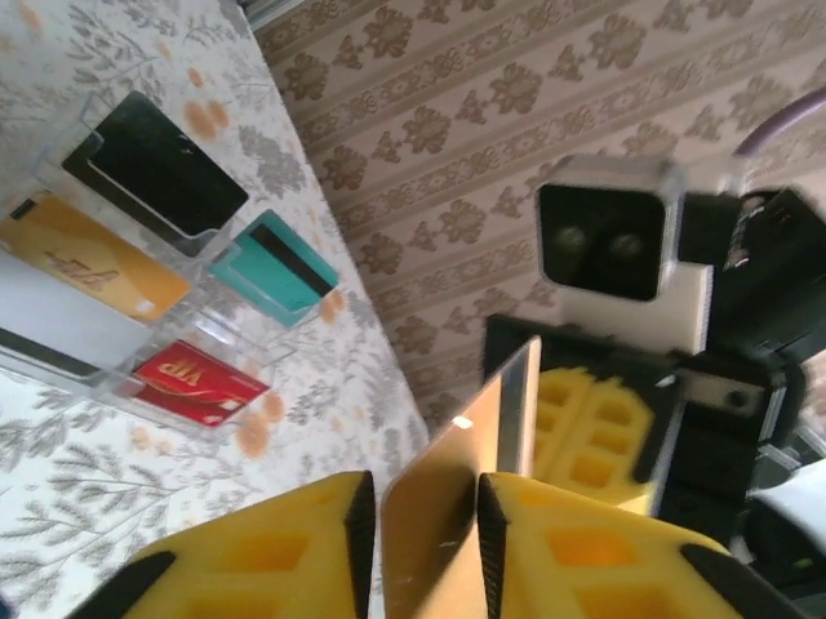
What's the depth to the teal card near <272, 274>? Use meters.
Approx. 0.350 m

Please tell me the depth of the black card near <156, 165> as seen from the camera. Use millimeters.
Approx. 270 mm

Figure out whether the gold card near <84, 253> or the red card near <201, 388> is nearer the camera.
The gold card

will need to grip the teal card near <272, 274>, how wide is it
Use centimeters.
Approx. 5.7 cm

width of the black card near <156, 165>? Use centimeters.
Approx. 5.3 cm

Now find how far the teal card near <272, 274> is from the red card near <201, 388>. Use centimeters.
Approx. 9.1 cm

